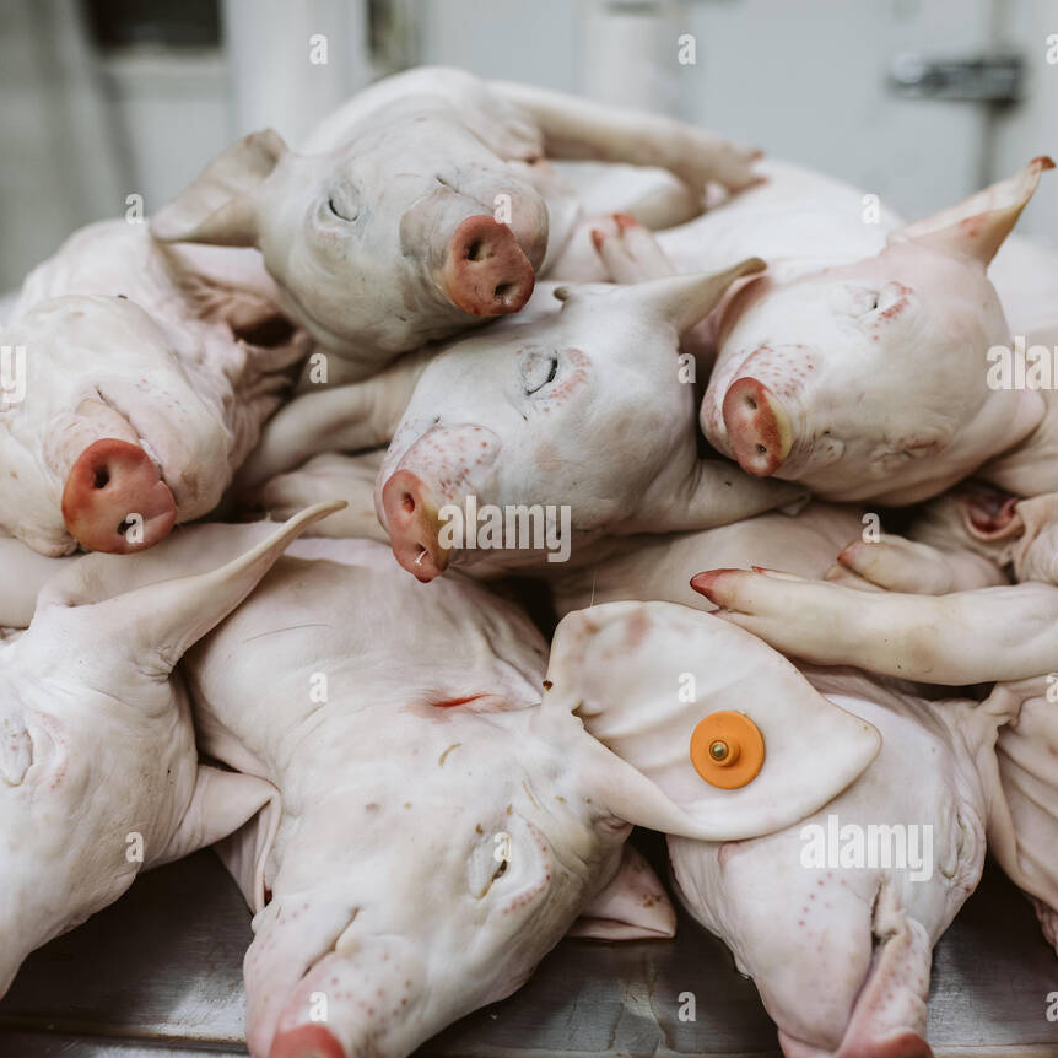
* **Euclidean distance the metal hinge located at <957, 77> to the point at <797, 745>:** 127.8 cm.
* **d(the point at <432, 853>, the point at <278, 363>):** 30.2 cm.
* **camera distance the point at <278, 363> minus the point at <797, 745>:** 16.2 cm.
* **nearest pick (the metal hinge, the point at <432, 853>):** The point at <432, 853>.
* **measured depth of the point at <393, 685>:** 85.8 cm.
